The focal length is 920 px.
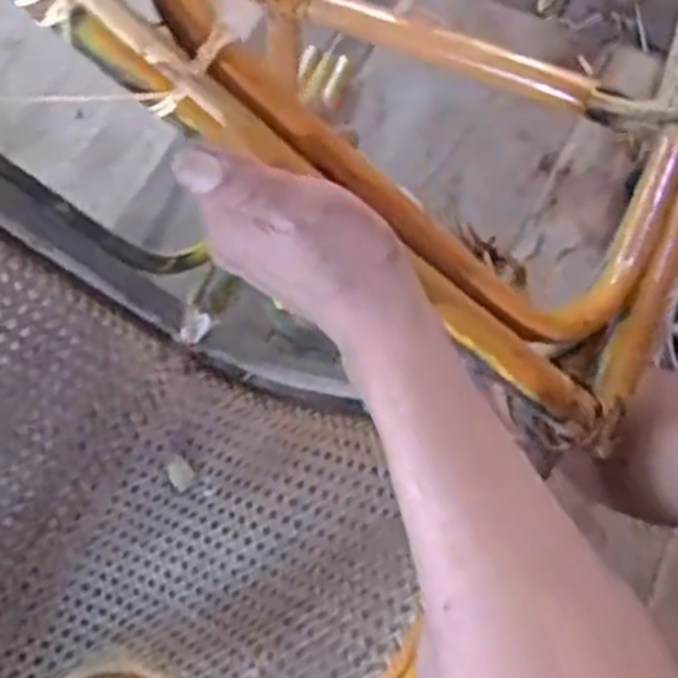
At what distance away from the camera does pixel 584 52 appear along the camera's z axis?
3.436ft

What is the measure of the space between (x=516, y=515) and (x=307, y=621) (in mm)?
343

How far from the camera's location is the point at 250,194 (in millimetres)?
348

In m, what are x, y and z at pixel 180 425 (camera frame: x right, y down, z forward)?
(-0.136, 0.070, 0.859)

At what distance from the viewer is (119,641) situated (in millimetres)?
820

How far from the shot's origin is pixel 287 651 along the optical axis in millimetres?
677

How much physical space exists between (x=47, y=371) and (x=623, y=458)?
47.2cm

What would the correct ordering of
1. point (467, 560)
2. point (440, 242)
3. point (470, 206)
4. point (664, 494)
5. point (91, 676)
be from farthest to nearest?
1. point (470, 206)
2. point (91, 676)
3. point (664, 494)
4. point (440, 242)
5. point (467, 560)

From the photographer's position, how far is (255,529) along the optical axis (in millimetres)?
769

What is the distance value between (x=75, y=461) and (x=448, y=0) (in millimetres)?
655

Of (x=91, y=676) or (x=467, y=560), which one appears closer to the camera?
(x=467, y=560)

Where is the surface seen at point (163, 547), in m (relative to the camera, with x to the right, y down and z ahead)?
(-0.139, 0.164, 0.820)

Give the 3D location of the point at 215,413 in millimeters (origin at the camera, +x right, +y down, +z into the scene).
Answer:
(-106, 60, 855)

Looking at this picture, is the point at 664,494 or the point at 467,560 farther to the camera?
the point at 664,494

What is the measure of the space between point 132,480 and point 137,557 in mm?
62

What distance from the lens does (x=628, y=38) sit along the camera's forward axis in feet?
3.445

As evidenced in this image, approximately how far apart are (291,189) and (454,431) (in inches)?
4.57

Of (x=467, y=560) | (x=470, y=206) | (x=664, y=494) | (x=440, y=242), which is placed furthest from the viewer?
(x=470, y=206)

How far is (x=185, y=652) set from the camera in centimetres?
75.8

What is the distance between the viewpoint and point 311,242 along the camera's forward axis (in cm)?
36.0

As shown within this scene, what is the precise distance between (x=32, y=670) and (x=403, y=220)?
60.1 centimetres

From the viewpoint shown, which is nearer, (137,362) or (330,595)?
(330,595)

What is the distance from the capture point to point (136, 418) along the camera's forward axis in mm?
859
